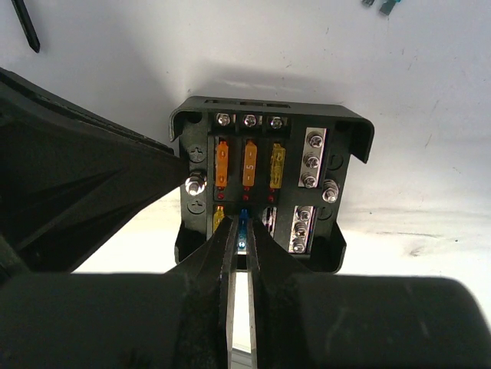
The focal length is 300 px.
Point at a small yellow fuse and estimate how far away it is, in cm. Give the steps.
Location: (278, 151)
Edge pixels: (274, 187), (279, 144)
Size in pixels = sqrt((279 - 274)^2 + (187 - 144)^2) = 43 px
Real size: about 2.1 cm
Depth = focal length * real size / size in pixels = 300 * 2.1 / 43 = 14.7 cm
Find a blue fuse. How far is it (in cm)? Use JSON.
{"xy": [244, 215], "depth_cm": 15.7}
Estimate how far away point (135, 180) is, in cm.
13.4
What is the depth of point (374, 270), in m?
0.21
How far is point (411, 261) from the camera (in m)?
0.21
